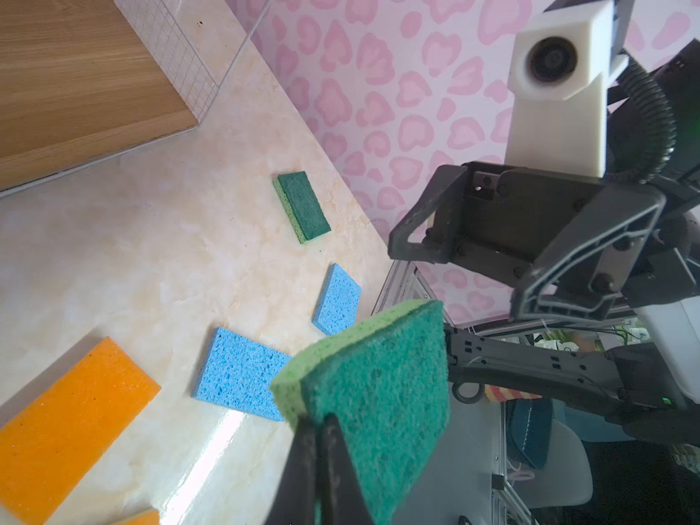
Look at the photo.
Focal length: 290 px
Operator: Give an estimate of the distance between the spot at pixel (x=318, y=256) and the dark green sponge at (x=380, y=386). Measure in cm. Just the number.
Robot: 42.1
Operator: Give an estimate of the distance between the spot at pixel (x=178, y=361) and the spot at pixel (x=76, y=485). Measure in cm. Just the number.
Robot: 11.8
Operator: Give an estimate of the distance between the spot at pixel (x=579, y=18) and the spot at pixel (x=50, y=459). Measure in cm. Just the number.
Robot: 41.2
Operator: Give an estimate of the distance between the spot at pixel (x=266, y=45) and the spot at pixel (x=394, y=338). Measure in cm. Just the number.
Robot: 70.6
